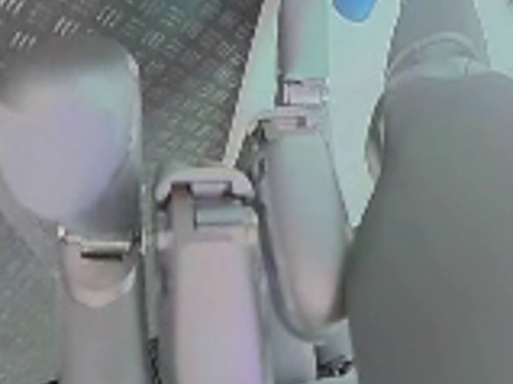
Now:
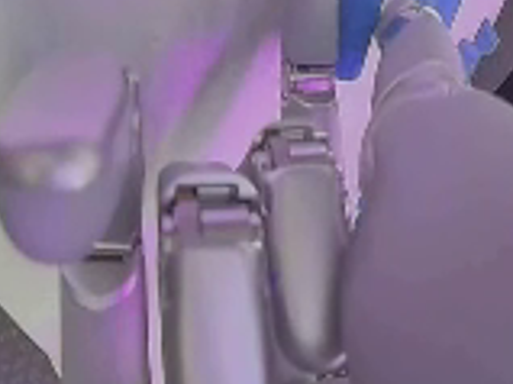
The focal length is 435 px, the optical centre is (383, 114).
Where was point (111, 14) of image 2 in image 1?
out of view
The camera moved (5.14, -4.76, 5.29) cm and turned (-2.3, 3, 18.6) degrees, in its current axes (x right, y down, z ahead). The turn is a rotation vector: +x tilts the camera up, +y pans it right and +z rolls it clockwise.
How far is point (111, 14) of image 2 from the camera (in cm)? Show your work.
Match in image 1: out of view, so can't triangulate
Depth by eye ≈ 8.1 cm
